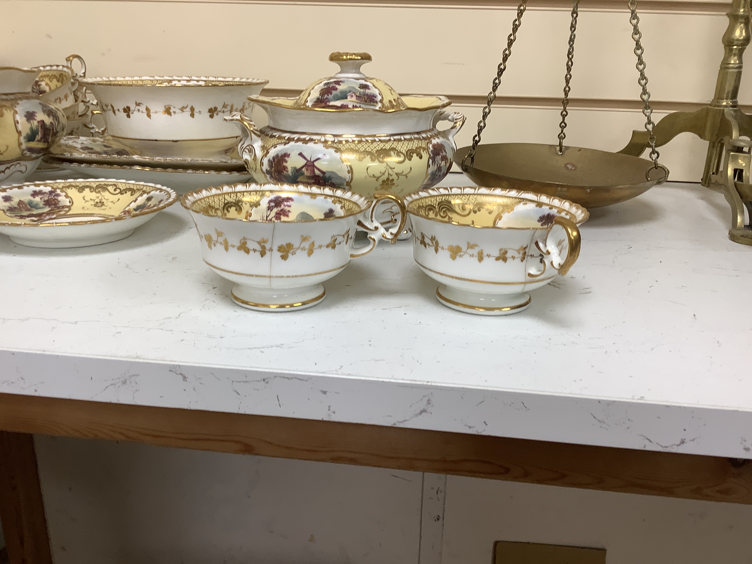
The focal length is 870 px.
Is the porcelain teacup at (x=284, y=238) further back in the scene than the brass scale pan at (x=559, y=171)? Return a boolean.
False

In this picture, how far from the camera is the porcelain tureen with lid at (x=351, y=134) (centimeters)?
61.5 centimetres.

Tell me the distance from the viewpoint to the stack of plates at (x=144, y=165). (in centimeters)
74.8 centimetres.

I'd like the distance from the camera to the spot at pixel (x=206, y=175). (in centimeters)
73.6 centimetres.

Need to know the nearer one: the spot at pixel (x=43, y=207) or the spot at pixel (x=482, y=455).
The spot at pixel (x=482, y=455).

